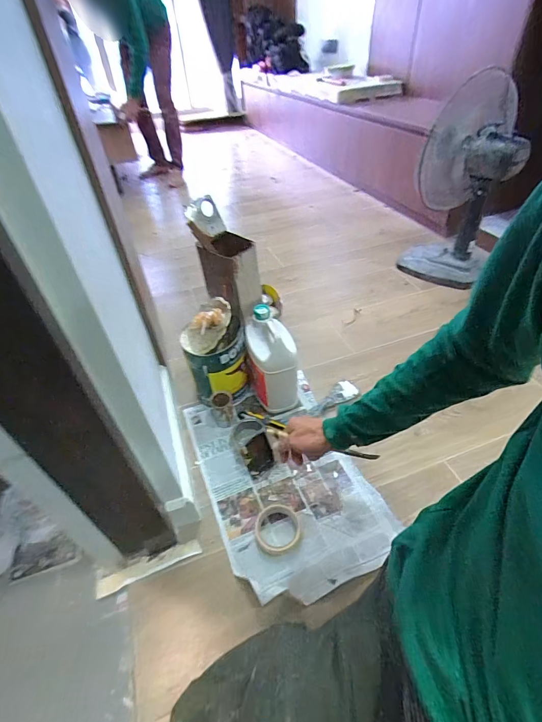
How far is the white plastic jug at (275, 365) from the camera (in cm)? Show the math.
Edge pixels: (265, 303), (280, 414)
Actual size ≈ 28.7 cm
Apparent size = √((280 − 265)² + (414 − 303)²) = 112 px
Focal length ≈ 360 px
Depth = focal length × actual size / apparent size = 360 × 28.7 / 112 = 92.2 cm
